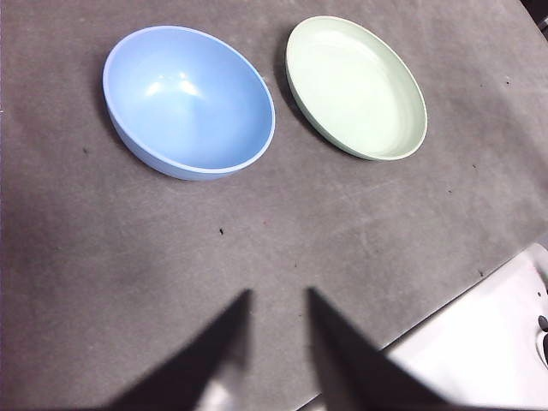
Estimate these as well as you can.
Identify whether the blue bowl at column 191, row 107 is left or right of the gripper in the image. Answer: left
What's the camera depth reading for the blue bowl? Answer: around 35.7 cm
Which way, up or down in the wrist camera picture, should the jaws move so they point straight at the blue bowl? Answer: up
